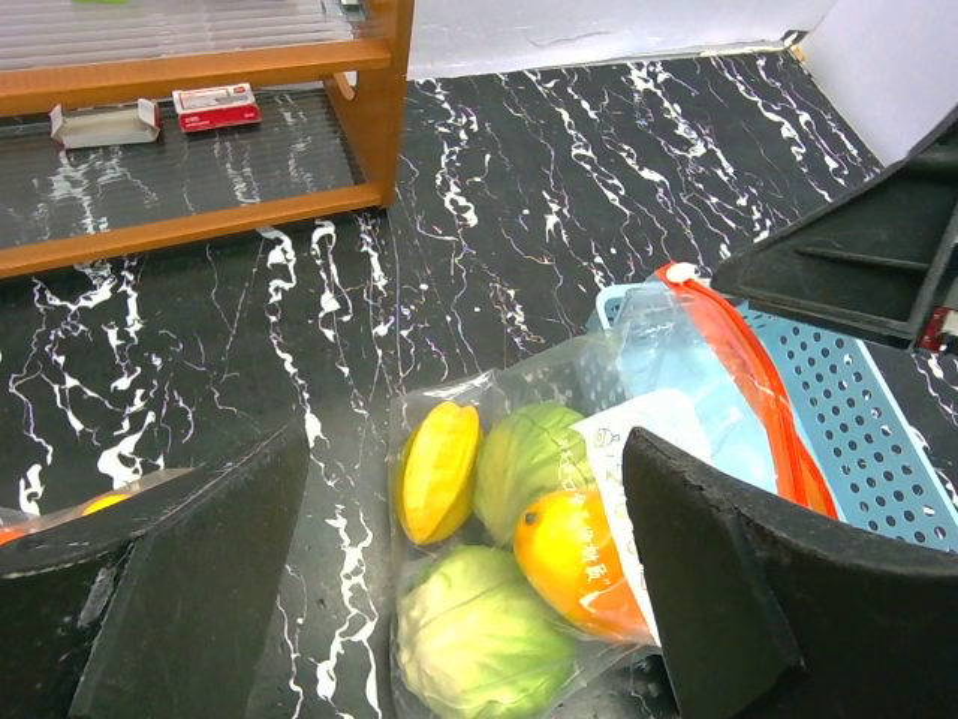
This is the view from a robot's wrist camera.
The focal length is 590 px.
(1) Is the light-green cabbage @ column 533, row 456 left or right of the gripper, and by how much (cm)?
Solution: 3.6 cm right, approximately.
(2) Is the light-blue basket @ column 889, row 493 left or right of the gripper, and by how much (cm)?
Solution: 30.5 cm right, approximately.
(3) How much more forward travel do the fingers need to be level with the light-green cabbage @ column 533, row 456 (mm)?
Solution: Something like 81 mm.
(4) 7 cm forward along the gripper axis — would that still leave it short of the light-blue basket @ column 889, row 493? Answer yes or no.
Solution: yes
